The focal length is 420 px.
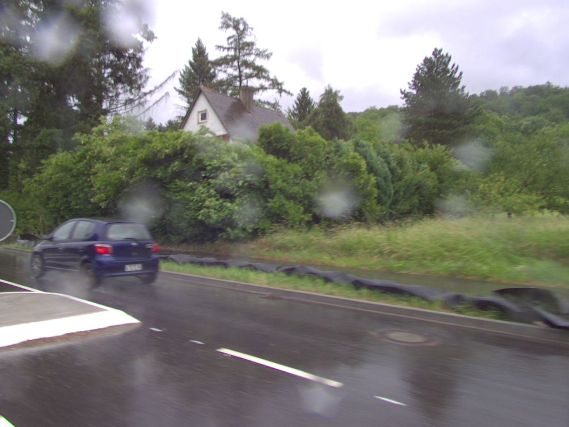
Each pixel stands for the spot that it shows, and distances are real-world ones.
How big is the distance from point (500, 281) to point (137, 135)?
51.4 ft

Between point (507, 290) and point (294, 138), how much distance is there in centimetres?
939

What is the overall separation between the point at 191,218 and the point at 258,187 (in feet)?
8.60

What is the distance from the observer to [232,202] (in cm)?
1459

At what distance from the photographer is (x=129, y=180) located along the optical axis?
15131 mm

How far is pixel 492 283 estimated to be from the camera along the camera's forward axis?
9.61 metres

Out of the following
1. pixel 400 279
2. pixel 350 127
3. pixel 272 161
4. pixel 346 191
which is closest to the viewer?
pixel 400 279

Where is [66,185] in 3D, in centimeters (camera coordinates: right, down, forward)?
(-984, -122, 1803)

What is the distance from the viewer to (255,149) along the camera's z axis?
54.4ft

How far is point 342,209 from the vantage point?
656 inches

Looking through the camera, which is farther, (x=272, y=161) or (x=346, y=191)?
(x=346, y=191)

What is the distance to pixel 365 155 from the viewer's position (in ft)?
66.5

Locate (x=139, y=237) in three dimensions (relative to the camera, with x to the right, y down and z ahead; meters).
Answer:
(-2.74, 0.44, 7.69)

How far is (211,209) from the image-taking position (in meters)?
13.5

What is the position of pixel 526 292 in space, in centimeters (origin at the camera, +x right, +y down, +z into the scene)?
(505, 160, 933)

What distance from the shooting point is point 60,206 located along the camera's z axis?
776 inches

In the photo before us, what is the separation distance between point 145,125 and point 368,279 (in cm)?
1283

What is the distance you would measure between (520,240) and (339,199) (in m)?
7.03

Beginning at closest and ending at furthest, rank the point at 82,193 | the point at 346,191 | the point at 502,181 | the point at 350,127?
1. the point at 346,191
2. the point at 82,193
3. the point at 502,181
4. the point at 350,127

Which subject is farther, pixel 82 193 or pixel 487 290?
pixel 82 193

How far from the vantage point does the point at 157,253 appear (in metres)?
7.79

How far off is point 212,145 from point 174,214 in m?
2.81

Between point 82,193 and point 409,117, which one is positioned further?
point 409,117
